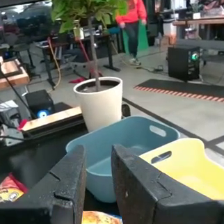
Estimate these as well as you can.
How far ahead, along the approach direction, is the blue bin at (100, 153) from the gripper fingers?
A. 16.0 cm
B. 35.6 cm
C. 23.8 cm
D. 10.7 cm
B
